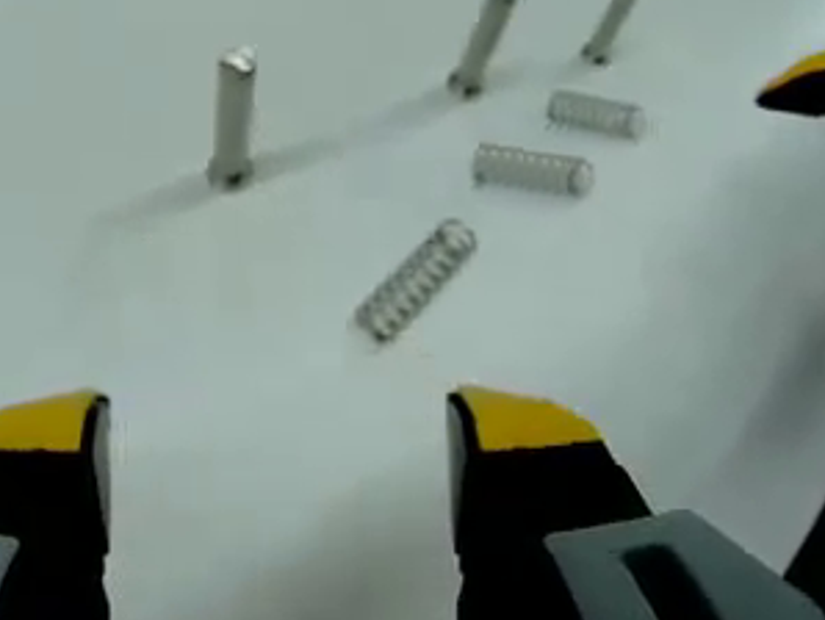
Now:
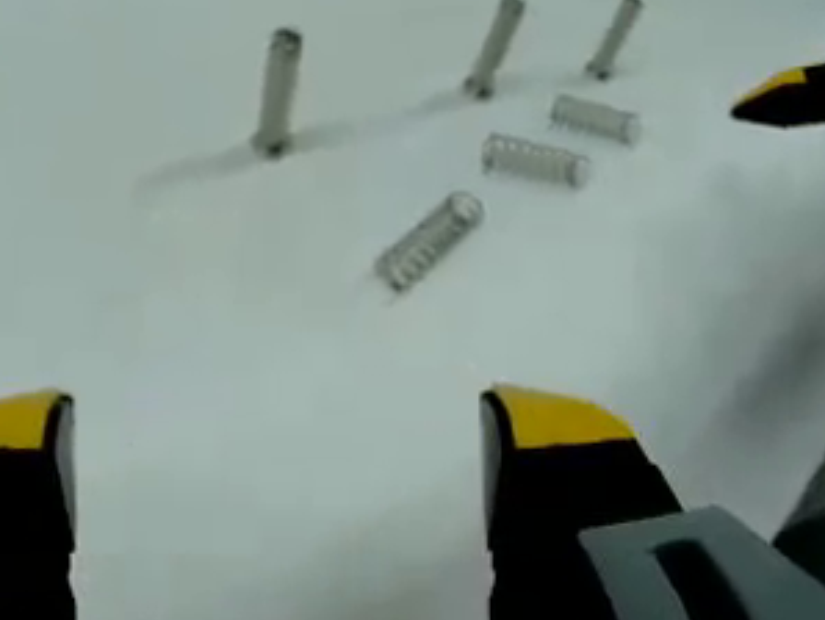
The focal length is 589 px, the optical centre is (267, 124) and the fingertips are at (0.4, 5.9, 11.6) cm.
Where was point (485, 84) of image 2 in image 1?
[473, 81]
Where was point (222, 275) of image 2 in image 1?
[181, 335]
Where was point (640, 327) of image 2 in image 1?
[652, 354]
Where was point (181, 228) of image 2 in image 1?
[132, 281]
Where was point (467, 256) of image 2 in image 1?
[460, 290]
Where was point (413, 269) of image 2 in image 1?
[399, 318]
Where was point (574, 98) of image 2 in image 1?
[572, 93]
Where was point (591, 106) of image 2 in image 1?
[591, 101]
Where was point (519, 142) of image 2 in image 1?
[513, 150]
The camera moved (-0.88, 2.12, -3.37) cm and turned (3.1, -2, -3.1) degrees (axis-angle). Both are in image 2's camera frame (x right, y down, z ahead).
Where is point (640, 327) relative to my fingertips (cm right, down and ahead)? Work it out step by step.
Same point in image 1: (652, 354)
Lens distortion: too large to triangulate
Depth by eye: about 20.4 cm
Right of the camera: about 16.0 cm
Down from the camera: about 8.7 cm
From the fingertips = (right, down, depth) - fingertips = (16.0, 8.7, 20.4) - (0.4, 5.9, 11.6) = (15.6, 2.8, 8.8) cm
Is that point where the fingertips would close? no
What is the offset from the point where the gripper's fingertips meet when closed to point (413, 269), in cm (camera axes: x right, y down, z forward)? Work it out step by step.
Same point in image 1: (399, 318)
Lens distortion: small
With the camera's turn undone = (399, 318) rotated by (-3.1, 2, 3.1) degrees = (412, 363)
Disparity in y = 363 - 269 = 94 px
Pixels from centre = 363 - 124 = 239 px
Depth = (focal length * move down - pixels from centre * move ahead) / disparity = (589 * 2.12 - 239 * (-3.37)) / 94 = (1248.68 - (-805.43)) / 94 = 2054.11 / 94 = 21.9 cm
Right of the camera: about 5.7 cm
Down from the camera: about 5.6 cm
From the fingertips = (right, down, depth) - fingertips = (5.7, 5.6, 21.9) - (0.4, 5.9, 11.6) = (5.3, -0.3, 10.3) cm
Is that point where the fingertips would close? no
